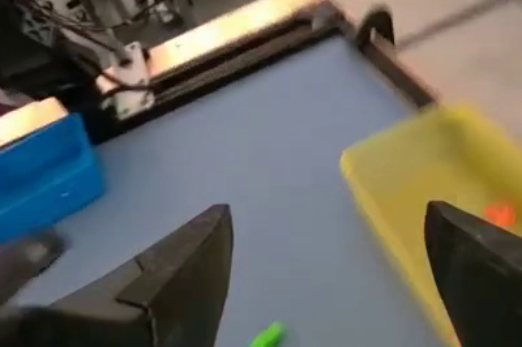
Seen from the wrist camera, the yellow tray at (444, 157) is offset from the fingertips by 14.4 cm right.
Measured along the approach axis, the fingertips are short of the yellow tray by 29.8 cm.
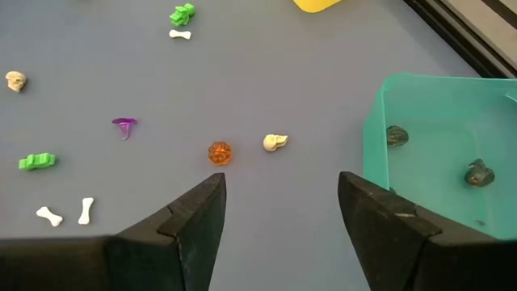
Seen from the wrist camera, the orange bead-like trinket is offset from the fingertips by 4.7 cm left.
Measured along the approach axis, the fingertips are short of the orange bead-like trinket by 14.4 cm.
